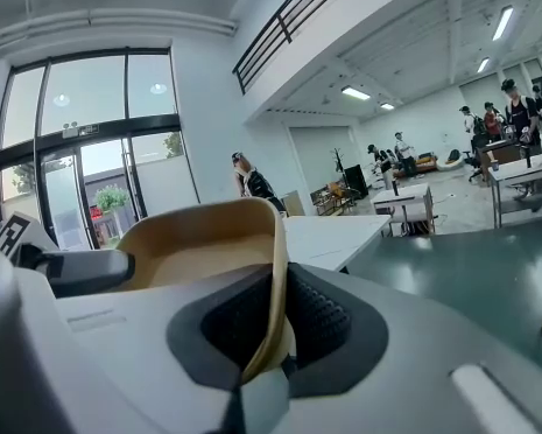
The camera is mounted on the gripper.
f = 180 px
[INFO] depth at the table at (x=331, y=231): 73 centimetres
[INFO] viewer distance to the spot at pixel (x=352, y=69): 219 centimetres
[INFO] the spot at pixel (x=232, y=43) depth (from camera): 305 centimetres
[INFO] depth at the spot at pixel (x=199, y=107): 290 centimetres
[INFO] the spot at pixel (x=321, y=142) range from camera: 473 centimetres
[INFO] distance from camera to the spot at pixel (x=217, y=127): 309 centimetres
